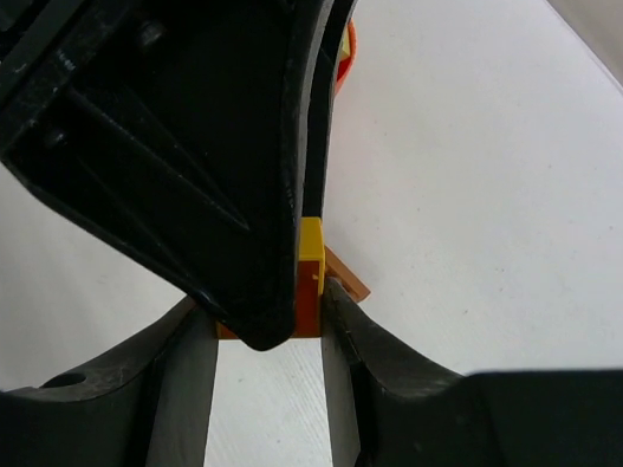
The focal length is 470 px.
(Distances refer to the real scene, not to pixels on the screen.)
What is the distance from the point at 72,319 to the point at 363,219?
0.25 metres

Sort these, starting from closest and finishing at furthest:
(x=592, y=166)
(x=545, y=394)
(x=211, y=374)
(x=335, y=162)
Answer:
(x=545, y=394) → (x=211, y=374) → (x=335, y=162) → (x=592, y=166)

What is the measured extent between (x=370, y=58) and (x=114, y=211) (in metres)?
0.43

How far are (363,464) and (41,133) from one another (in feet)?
0.28

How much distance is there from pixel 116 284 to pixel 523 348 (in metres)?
0.34

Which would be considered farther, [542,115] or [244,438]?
[542,115]

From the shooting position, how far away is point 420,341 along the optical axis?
393 millimetres

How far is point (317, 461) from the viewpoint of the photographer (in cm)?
34.2

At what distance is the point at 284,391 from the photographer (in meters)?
0.35

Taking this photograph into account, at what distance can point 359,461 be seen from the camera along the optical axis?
6.9 centimetres

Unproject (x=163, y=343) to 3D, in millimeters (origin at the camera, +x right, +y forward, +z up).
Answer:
(-29, 92, -22)

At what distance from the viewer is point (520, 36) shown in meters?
0.56

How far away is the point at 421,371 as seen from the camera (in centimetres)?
7.7

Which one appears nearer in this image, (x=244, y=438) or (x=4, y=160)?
(x=4, y=160)

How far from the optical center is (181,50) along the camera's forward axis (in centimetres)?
9.0

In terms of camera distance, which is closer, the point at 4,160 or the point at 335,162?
the point at 4,160

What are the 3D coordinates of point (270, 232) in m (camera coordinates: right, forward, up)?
(-0.010, 0.109, 0.000)

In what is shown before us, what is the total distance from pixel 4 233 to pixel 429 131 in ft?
1.27

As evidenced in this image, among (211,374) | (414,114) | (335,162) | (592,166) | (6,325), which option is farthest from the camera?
(592,166)

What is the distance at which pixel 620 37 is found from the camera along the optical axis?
1.873ft

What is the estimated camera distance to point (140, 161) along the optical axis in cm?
10.0

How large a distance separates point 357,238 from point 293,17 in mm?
336

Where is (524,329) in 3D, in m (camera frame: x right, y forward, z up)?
(0.188, 0.422, -0.085)
